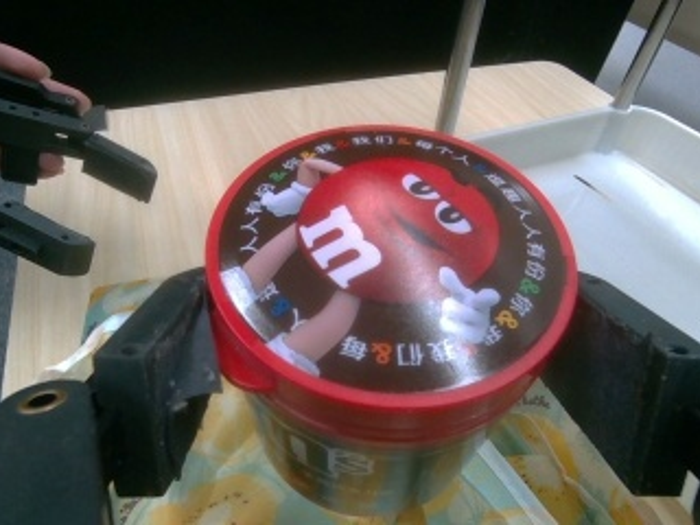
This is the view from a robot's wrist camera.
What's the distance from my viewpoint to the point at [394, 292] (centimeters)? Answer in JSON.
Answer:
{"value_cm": 7.9}
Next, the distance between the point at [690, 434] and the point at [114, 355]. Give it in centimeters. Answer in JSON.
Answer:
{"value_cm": 8.4}
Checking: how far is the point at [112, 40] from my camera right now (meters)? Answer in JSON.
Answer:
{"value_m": 0.720}
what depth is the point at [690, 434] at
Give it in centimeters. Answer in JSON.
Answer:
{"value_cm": 7.2}
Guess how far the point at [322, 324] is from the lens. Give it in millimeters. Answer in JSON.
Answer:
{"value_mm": 75}
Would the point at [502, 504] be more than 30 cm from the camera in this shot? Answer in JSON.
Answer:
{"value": false}
